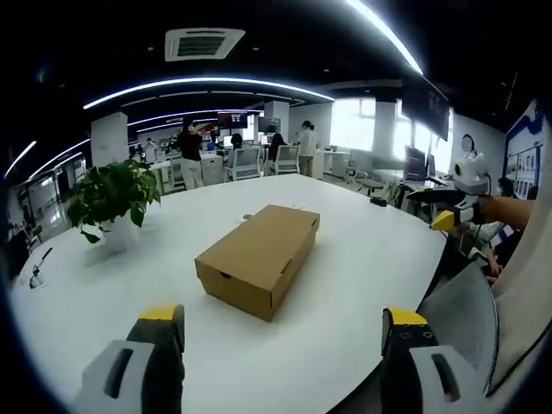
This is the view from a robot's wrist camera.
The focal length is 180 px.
Operator: Out of the brown cardboard box @ [259, 256] and the white table @ [362, 251], which is closer in?
Robot: It looks like the brown cardboard box is nearer.
Operator: Out of point [238, 295] and point [159, 266], which is closer in?
Robot: It looks like point [238, 295] is nearer.
Operator: Out of point [300, 279] and point [378, 192], which is closer in?
Robot: It looks like point [300, 279] is nearer.
Operator: Out of point [321, 215] and point [195, 134], which is closer in?
Robot: It looks like point [321, 215] is nearer.
Operator: What depth would a depth sensor at the camera report for point [391, 97]?
Robot: It's 3208 mm away.
